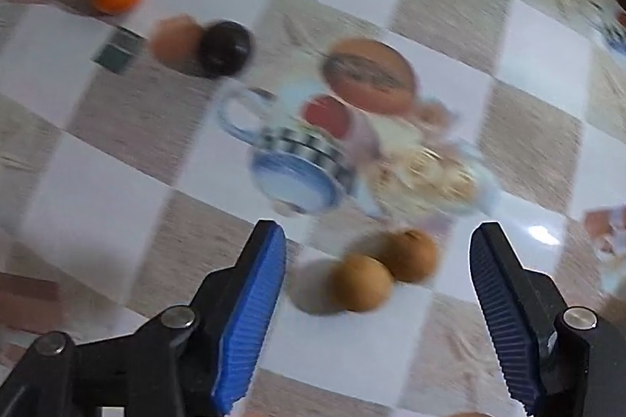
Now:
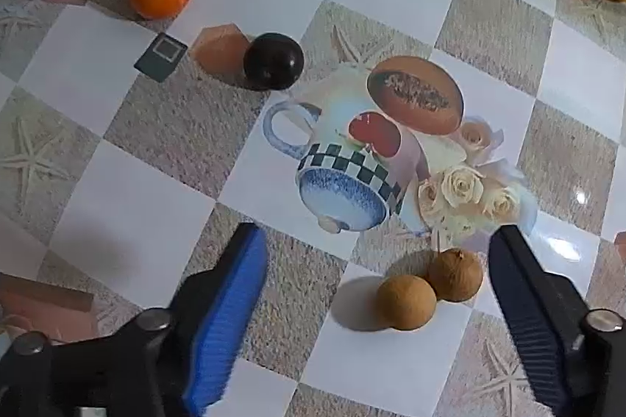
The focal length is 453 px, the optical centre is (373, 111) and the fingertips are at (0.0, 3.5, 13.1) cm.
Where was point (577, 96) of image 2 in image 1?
[538, 74]
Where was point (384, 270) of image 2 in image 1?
[339, 252]
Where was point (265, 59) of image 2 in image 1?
[217, 46]
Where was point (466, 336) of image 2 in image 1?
[427, 319]
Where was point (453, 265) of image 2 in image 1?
[407, 245]
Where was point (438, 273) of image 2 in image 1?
[392, 254]
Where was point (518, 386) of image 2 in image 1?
[486, 370]
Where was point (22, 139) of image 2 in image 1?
out of view
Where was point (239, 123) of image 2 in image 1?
[193, 111]
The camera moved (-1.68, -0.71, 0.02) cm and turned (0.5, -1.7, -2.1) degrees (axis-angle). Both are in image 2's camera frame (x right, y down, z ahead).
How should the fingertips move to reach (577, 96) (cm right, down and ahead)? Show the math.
In image 1: (538, 74)
Lens distortion: too large to triangulate
Depth by eye: about 25.5 cm
Right of the camera: about 12.4 cm
Down from the camera: about -0.9 cm
From the fingertips = (right, down, depth) - fingertips = (12.4, -0.9, 25.5) - (0.0, 3.5, 13.1) = (12.4, -4.4, 12.4) cm
Would the fingertips close on that exact spot? no
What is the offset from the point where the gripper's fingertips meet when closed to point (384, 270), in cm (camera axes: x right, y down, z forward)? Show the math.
In image 1: (339, 252)
Lens distortion: small
Corrected for the turn = (339, 252) rotated by (-0.5, 1.7, 2.1) degrees = (347, 255)
Parallax in x = 347 - 384 = -37 px
Pixels from centre = 347 - 373 = -26 px
Depth = (focal length * move right - pixels from centre * move ahead) / parallax = (453 * (-1.68) - (-26) * 0.02) / (-37) = (-761.04 - (-0.52)) / (-37) = -760.52 / (-37) = 20.6 cm
Right of the camera: about 0.5 cm
Down from the camera: about 7.5 cm
From the fingertips = (right, down, depth) - fingertips = (0.5, 7.5, 20.6) - (0.0, 3.5, 13.1) = (0.5, 4.0, 7.5) cm
Would the fingertips close on that exact spot? no
